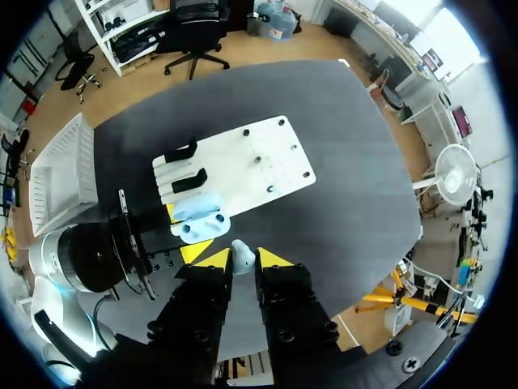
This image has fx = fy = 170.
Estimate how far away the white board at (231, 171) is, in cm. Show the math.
Actual size ≈ 15.7 cm
Opposite edges: (217, 135), (247, 210)
Size in pixels = √((247 - 217)² + (210 - 135)²) = 81 px
Distance = focal length × actual size / size in pixels = 170 × 15.7 / 81 = 33.0 cm
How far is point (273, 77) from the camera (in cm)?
37.6
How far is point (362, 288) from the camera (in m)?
0.306
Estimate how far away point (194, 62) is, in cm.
109.7
